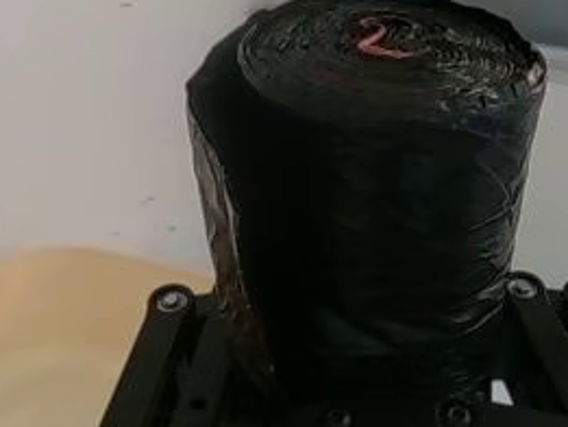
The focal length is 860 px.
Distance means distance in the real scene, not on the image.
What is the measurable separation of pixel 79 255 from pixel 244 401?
0.466 m

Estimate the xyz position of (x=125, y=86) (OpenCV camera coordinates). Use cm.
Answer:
(-12.2, -10.0, 67.4)

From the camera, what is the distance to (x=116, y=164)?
692 mm

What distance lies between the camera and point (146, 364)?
141 millimetres

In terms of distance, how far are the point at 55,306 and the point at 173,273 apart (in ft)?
0.263

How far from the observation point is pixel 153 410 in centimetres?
13.2

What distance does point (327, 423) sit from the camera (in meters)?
0.115

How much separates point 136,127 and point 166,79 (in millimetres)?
53

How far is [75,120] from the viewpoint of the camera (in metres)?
0.630

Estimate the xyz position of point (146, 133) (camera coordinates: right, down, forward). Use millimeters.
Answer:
(-112, -67, 721)

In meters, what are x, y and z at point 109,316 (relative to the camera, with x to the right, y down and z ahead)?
(-0.114, 0.067, 0.589)

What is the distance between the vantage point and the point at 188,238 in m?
0.827

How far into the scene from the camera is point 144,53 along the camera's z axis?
2.257 ft

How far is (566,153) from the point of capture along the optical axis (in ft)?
2.625

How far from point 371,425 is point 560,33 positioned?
1.000 m

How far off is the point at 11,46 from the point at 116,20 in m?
0.110

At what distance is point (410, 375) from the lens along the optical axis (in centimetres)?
12.5
